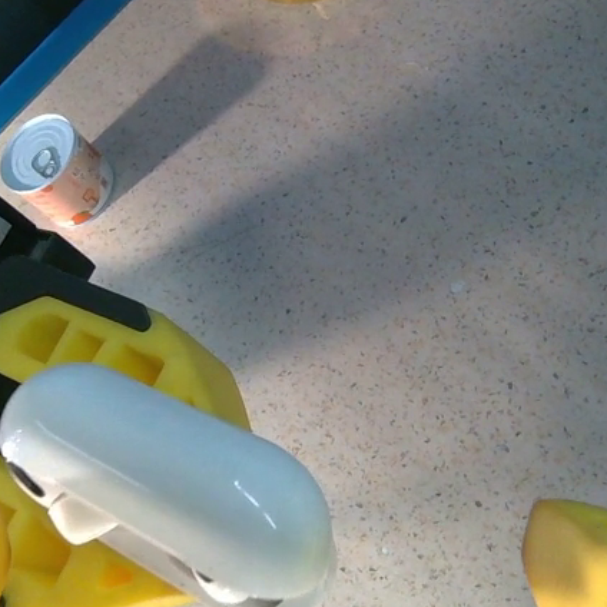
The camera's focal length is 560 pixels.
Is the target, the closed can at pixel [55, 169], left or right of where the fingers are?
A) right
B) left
B
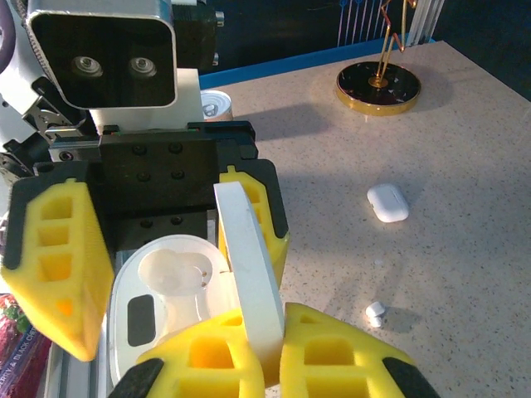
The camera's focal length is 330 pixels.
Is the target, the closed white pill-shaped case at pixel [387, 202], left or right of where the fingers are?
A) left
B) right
B
